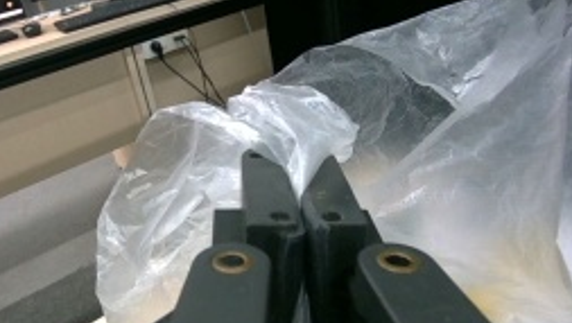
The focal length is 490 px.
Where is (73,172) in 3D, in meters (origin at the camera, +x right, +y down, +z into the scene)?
(-1.031, 0.055, 2.293)

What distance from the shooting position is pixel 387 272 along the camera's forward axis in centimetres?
7.1

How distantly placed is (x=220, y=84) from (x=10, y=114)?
72.1 cm

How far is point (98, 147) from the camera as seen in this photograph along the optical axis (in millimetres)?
1629

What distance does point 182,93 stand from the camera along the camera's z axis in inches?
67.51

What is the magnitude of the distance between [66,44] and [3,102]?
21.27 inches

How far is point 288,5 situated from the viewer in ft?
4.59

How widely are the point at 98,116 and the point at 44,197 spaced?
771 mm

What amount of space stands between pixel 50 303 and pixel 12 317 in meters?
0.12

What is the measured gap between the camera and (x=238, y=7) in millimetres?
1238

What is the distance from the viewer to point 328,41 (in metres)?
1.46

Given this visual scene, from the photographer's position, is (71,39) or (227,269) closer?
(227,269)

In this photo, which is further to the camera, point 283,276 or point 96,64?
point 96,64

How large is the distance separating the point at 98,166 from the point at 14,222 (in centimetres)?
48.8

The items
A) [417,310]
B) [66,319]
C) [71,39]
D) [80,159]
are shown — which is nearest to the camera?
[417,310]

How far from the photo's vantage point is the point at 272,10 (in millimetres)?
1388

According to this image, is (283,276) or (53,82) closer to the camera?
(283,276)

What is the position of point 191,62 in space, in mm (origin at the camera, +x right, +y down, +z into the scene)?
(-332, -347, 1679)

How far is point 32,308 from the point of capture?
149.9 centimetres

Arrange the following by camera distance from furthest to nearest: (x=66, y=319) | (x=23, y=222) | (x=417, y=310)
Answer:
(x=23, y=222) > (x=66, y=319) > (x=417, y=310)

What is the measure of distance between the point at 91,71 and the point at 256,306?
5.291 feet

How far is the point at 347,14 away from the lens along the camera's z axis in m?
1.39

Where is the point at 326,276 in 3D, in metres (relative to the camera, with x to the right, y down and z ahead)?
(0.006, 0.019, 0.081)
